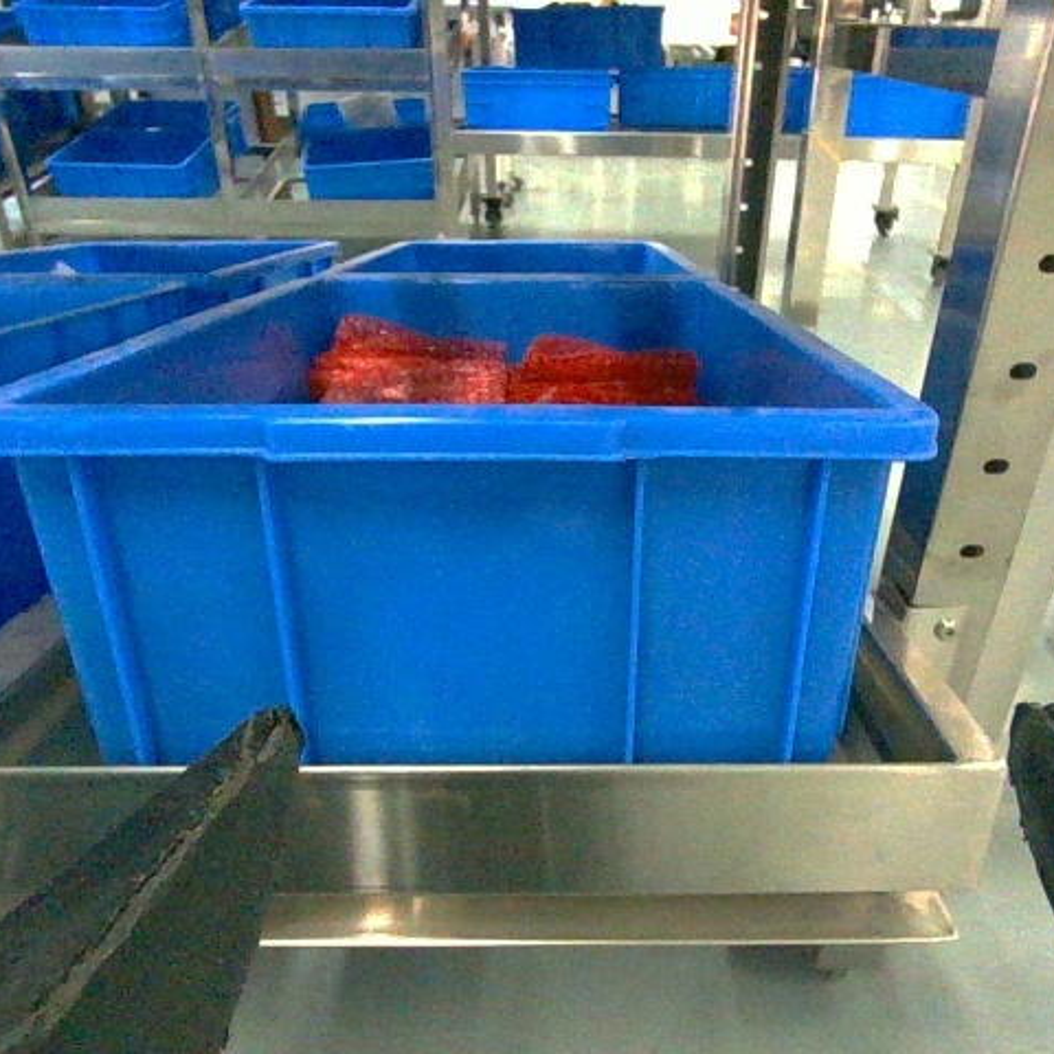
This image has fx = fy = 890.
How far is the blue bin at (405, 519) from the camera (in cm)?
32.6
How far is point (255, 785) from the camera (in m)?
0.086
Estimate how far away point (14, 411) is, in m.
0.300
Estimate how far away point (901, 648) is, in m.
0.445
